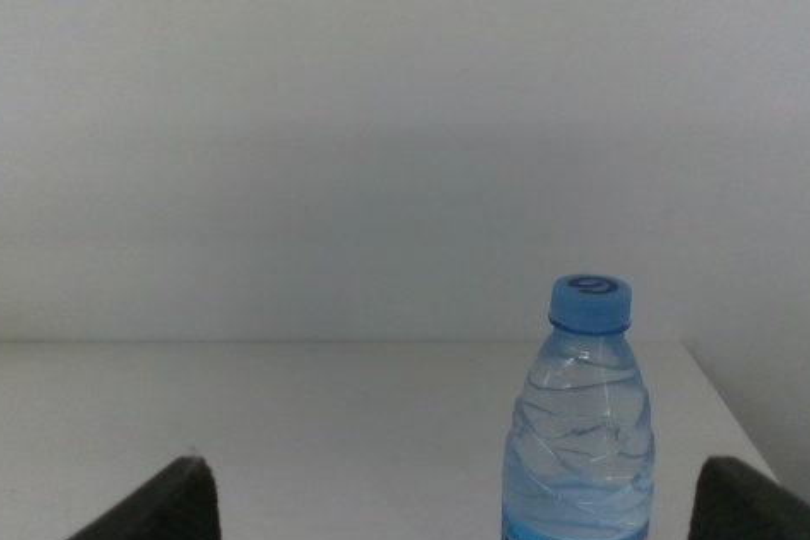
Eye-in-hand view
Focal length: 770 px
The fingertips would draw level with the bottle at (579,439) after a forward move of 17.0 centimeters.
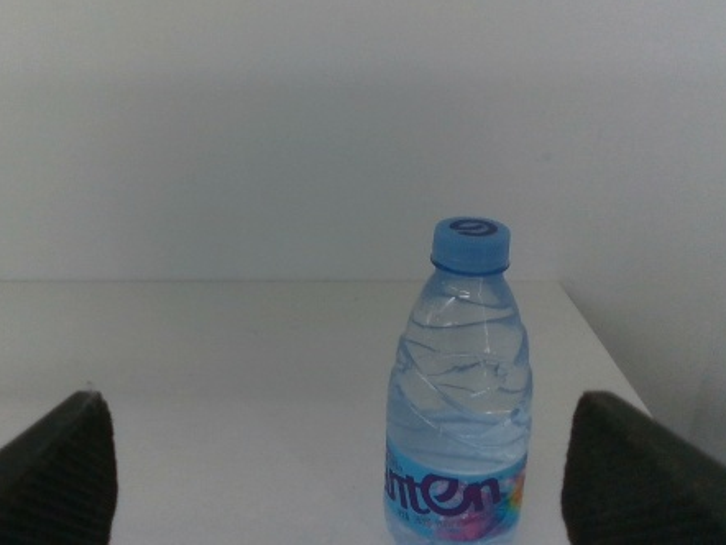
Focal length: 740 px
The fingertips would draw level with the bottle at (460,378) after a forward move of 16.9 centimeters.
